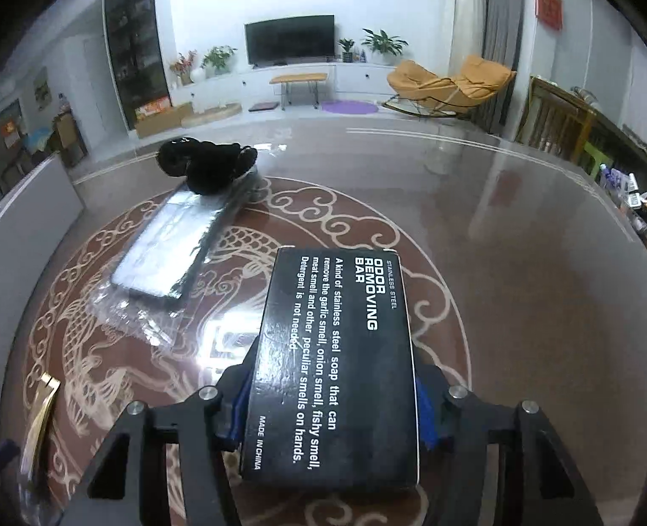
Query: Estimate the distance from the camera to the spot at pixel 515,387.
Result: 10.1 cm
Query: Give the depth of the box at 332,366 relative to the camera.
Result: 8.7 cm
Query: Next: the spot at pixel 359,89 or the spot at pixel 395,170, which is closer to the camera?
Result: the spot at pixel 395,170
Query: I want to know how far the spot at pixel 417,96 is from the camera.
Result: 150.1 cm
Query: Find the distance between the spot at pixel 510,137 and the camera.
Result: 151.1 cm
